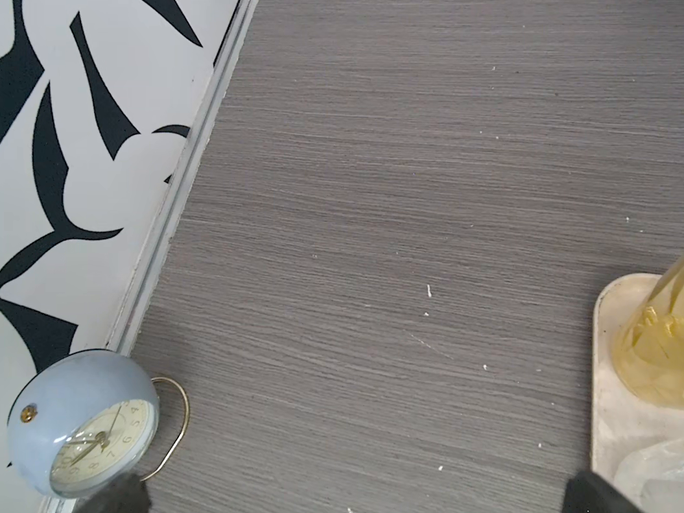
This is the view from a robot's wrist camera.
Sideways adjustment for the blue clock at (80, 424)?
16.2 centimeters left
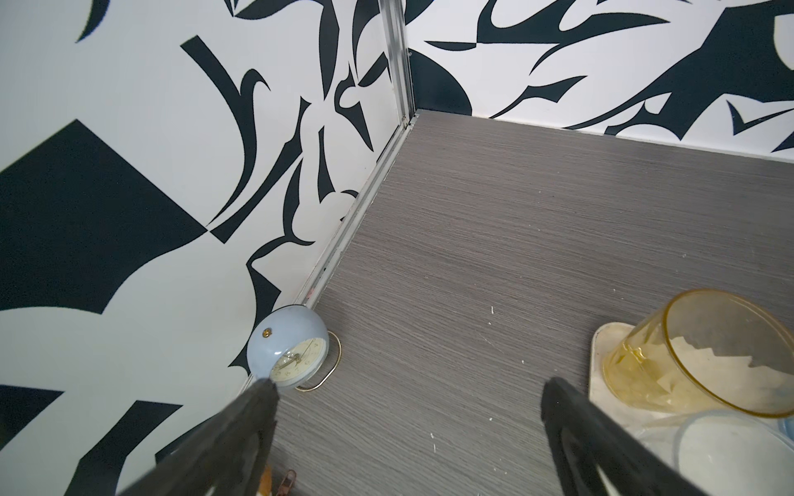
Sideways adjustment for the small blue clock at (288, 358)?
12.5 centimeters left
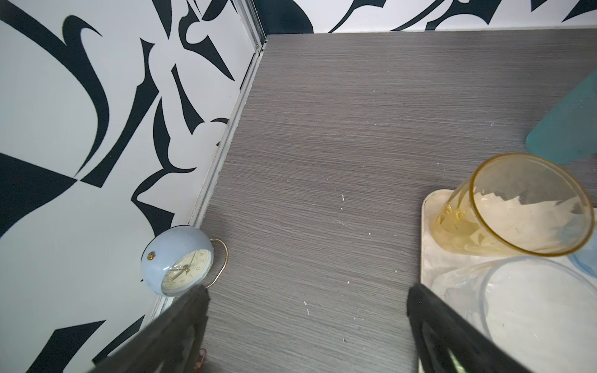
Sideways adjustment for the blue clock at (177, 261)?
16.1 centimeters left
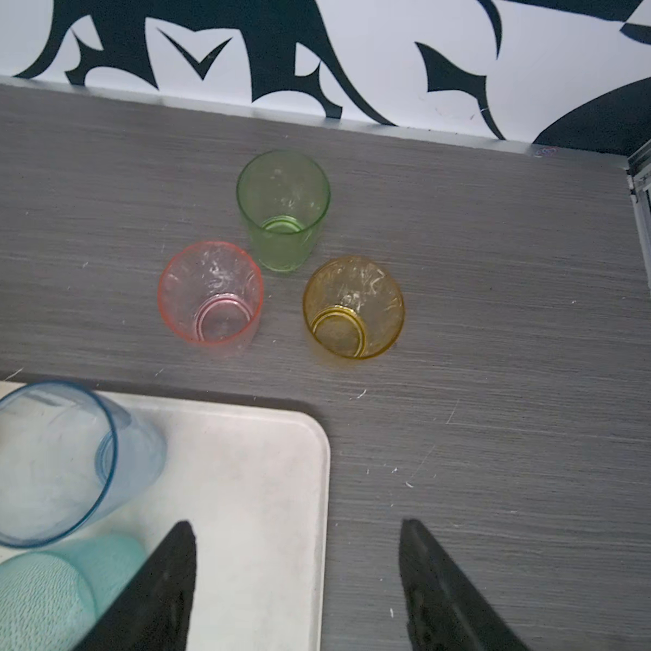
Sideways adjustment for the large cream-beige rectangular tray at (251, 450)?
5.5 centimeters left
